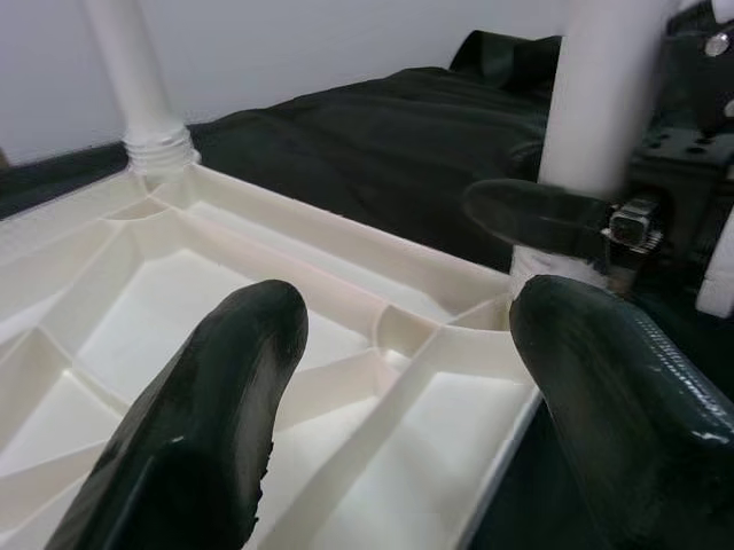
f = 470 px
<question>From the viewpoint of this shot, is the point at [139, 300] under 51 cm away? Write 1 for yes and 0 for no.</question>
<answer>1</answer>
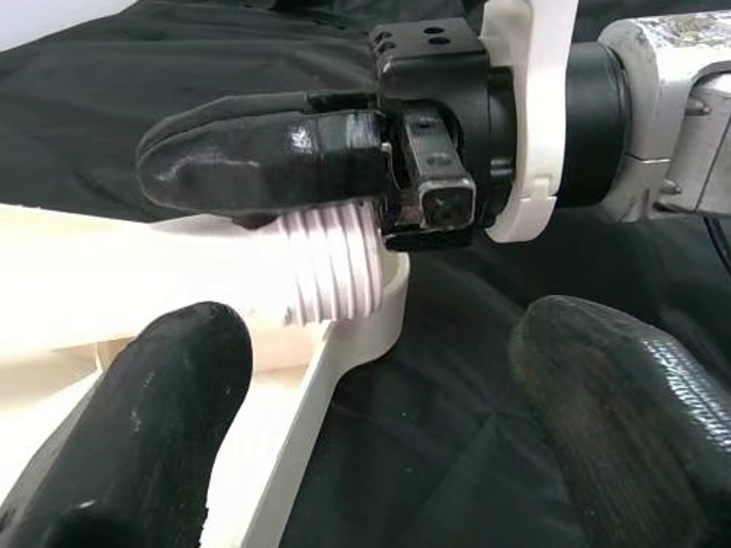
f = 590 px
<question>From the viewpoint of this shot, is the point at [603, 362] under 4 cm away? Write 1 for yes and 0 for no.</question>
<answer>0</answer>
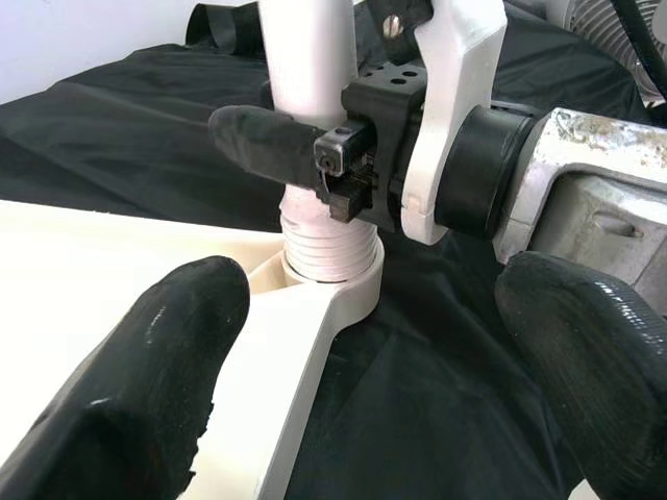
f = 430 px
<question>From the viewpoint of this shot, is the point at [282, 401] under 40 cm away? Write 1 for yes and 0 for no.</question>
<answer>1</answer>
